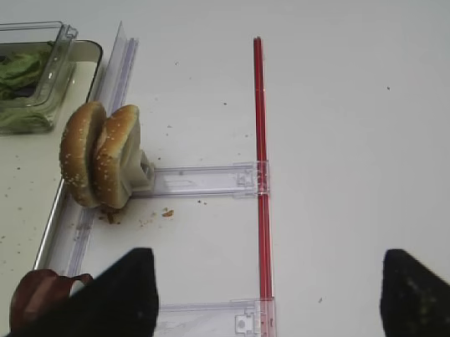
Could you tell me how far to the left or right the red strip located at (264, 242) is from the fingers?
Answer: Left: 0.003 meters
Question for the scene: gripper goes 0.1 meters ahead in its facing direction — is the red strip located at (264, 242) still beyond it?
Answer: Yes
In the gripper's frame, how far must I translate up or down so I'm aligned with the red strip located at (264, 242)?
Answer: Down: 0.103 meters
